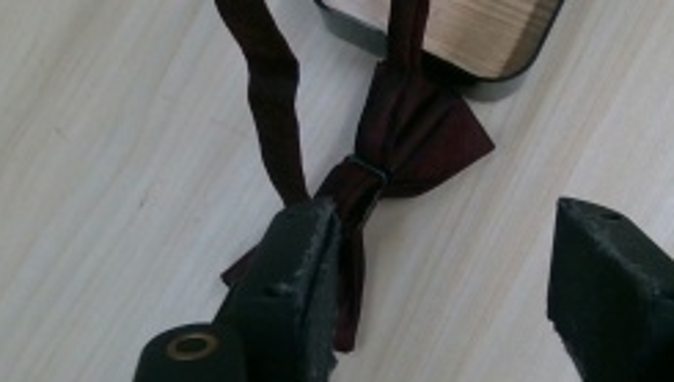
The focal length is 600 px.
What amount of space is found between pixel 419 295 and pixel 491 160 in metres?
0.064

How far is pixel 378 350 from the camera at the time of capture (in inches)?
9.62

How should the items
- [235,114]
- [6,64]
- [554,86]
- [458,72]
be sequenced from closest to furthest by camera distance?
[458,72] < [554,86] < [235,114] < [6,64]

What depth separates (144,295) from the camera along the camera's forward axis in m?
0.264

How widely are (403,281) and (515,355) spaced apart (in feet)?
0.180

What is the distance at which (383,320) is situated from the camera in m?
0.246

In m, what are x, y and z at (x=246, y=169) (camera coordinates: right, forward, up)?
(-0.039, 0.265, 0.009)

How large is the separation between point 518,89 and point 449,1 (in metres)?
0.047

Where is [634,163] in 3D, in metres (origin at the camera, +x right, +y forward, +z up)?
(0.124, 0.238, 0.012)

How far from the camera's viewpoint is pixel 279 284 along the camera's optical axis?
0.076m

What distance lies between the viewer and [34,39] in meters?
0.291

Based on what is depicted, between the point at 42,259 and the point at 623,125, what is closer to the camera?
the point at 623,125

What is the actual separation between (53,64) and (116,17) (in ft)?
0.118

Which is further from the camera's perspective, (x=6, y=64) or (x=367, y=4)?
(x=6, y=64)

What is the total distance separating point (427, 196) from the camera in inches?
9.84

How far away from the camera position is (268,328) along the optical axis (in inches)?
2.89

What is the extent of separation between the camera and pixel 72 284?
0.270 meters

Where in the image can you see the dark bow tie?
(403, 141)
